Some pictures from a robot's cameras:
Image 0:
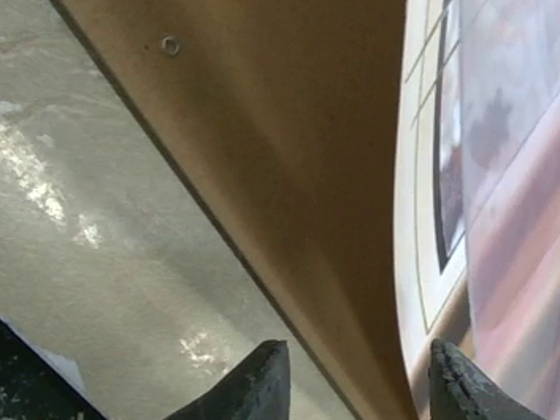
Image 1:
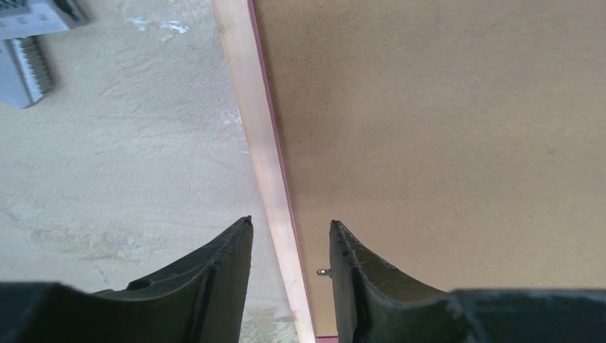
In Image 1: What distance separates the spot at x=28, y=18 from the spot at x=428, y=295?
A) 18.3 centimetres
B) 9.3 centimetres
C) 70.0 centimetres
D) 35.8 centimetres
A
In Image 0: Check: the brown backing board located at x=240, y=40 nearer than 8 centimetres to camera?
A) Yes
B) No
B
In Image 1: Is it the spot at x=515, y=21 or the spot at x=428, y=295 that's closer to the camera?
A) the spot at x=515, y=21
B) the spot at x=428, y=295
B
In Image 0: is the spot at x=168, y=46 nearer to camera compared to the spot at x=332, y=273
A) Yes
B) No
A
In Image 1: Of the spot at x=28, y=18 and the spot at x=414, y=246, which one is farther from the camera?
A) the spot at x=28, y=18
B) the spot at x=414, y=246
B
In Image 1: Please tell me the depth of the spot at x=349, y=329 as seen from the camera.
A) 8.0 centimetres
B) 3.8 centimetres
A
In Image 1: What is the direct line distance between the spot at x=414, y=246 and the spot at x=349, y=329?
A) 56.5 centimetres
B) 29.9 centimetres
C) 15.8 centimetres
C
